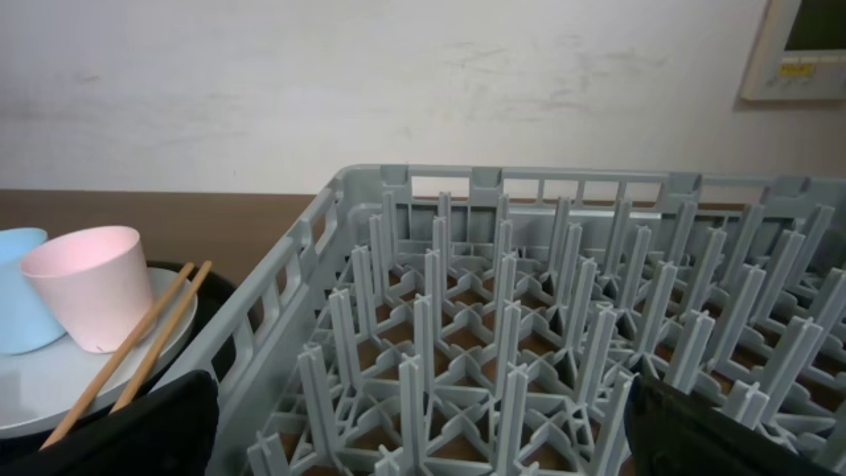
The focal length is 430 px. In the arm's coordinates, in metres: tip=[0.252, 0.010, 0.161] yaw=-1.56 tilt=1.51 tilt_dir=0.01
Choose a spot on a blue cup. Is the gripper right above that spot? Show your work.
Blue cup: at (31, 329)
Spot straight below the gripper: below the image
Error right in the image ≈ -0.317 m
Error up in the image ≈ 0.196 m
Image right, in the arm's axes = (cos(yaw), sin(yaw)) = (cos(-1.56), sin(-1.56)) = (0.011, -1.000)
Image up, in the arm's axes = (-sin(yaw), cos(yaw)) = (1.000, 0.011)
Move = error right × image right + error up × image up = -0.317 × (0.011, -1.000) + 0.196 × (1.000, 0.011) = (0.193, 0.319) m
Goal = tip + move = (0.252, 0.010) + (0.193, 0.319) = (0.445, 0.329) m
Distance to move = √(0.193² + 0.319²) = 0.373 m
Lined up (within 0.02 m)? 0.373 ≥ 0.02, so no
